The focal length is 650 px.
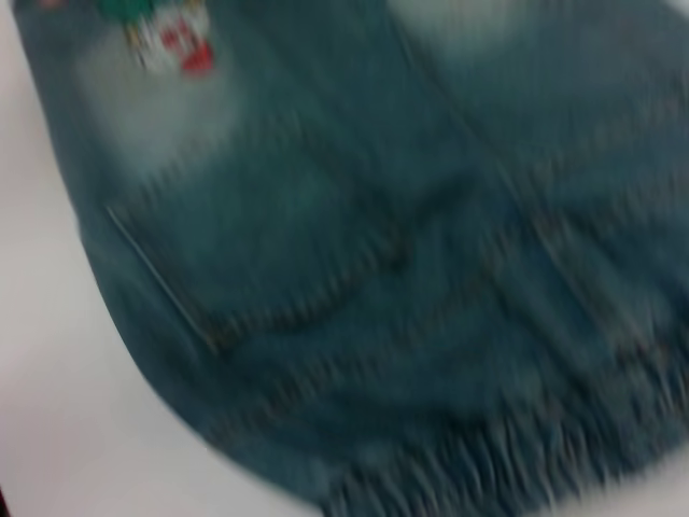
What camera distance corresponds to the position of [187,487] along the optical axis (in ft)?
0.936

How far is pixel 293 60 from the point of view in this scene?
38.9cm

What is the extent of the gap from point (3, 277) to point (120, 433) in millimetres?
119

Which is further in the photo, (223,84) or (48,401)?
(223,84)

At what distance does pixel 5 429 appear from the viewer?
1.023 ft

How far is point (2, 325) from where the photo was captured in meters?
0.339

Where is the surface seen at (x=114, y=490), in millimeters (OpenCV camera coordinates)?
(-104, 102, 290)

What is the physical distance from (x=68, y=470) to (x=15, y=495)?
2.7cm

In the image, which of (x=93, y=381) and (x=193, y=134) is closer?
(x=93, y=381)

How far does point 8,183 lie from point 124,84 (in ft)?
0.298

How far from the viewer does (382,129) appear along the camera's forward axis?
354mm

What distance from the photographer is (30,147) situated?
39.9 cm

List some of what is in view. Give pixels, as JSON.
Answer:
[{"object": "waist", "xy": [506, 464]}]

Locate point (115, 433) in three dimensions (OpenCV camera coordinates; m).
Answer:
(-0.108, 0.079, 0.301)

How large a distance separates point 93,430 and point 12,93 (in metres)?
0.243

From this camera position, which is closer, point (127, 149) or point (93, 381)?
point (93, 381)

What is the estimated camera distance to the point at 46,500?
0.294 meters

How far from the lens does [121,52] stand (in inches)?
16.59
